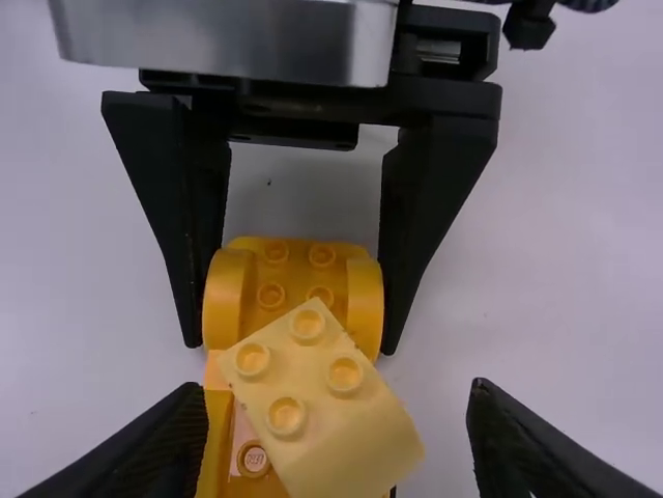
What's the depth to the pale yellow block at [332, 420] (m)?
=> ~0.094 m
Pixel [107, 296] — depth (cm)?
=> ~15.5 cm
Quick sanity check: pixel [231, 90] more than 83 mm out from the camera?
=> Yep
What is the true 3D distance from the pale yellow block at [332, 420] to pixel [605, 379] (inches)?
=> ~4.6 in
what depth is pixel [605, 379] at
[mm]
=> ~150 mm
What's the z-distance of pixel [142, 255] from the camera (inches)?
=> ~6.5 in
